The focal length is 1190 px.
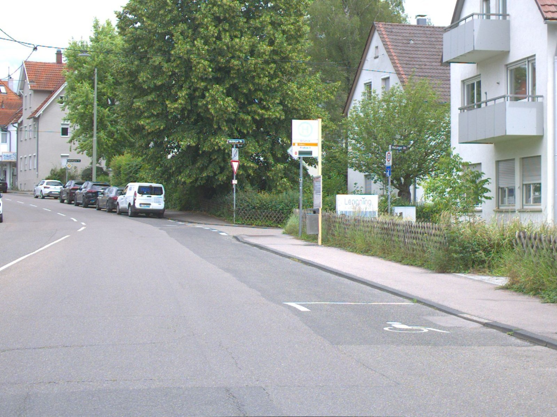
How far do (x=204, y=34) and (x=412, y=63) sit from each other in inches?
500

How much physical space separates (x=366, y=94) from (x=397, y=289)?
181ft

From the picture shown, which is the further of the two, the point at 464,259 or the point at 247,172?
the point at 247,172

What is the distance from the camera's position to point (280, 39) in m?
61.4

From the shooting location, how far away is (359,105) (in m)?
74.3

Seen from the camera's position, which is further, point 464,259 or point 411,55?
point 411,55

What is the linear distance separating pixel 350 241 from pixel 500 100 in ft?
29.8

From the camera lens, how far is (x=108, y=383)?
31.4 ft

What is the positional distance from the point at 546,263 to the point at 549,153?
17.4m

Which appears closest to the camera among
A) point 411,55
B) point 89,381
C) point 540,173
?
point 89,381

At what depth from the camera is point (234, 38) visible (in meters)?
60.0

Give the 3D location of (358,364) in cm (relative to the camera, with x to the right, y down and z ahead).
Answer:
(73, 141, 1087)

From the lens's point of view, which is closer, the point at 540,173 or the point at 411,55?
the point at 540,173

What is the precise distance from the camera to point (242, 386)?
9.44 m

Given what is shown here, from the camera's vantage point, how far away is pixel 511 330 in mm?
13563

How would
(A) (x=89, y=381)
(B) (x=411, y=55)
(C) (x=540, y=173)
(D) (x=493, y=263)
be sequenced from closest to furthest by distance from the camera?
(A) (x=89, y=381) → (D) (x=493, y=263) → (C) (x=540, y=173) → (B) (x=411, y=55)

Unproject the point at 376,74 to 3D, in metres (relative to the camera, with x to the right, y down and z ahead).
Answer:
(5.90, -8.04, 71.83)

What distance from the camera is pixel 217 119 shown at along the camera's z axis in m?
61.3

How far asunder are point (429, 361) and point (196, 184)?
52.3m

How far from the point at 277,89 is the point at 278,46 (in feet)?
7.12

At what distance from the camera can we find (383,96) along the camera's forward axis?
6135 cm

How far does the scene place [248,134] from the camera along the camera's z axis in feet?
199

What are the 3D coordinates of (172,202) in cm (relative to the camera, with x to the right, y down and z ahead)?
(-547, -34, 6169)
